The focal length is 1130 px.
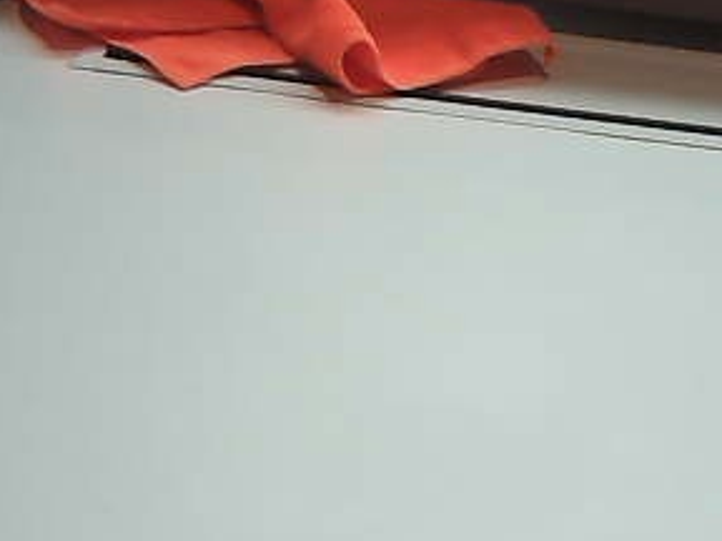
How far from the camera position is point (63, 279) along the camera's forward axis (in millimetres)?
418

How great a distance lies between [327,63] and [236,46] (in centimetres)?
5.9

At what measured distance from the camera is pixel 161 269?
0.43 meters

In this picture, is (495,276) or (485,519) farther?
(495,276)

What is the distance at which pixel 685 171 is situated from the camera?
545 millimetres

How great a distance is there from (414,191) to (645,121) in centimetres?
16.4

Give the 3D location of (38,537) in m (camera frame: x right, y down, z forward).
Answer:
(-0.084, 0.070, 0.307)

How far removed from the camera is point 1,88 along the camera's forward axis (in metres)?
0.56

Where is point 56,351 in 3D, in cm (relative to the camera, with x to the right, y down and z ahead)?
(-9.7, 2.7, 37.9)

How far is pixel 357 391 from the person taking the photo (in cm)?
37.0

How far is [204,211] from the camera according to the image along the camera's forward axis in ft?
1.54

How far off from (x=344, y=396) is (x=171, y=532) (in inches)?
3.11

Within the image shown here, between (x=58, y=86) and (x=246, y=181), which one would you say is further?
(x=58, y=86)

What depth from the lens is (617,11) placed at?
0.69 meters

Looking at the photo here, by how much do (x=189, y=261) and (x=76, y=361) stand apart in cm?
7.3

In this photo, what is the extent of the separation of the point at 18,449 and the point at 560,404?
0.17 metres

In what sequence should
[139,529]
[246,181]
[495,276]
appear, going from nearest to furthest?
[139,529] < [495,276] < [246,181]

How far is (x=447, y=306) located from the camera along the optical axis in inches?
16.58

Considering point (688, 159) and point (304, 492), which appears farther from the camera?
point (688, 159)

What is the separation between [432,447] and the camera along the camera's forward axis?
0.35 metres

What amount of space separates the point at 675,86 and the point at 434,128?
170 millimetres

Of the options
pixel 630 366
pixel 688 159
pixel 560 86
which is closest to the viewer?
pixel 630 366

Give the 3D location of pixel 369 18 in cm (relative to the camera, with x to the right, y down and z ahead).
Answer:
(0.6, -13.9, 64.0)
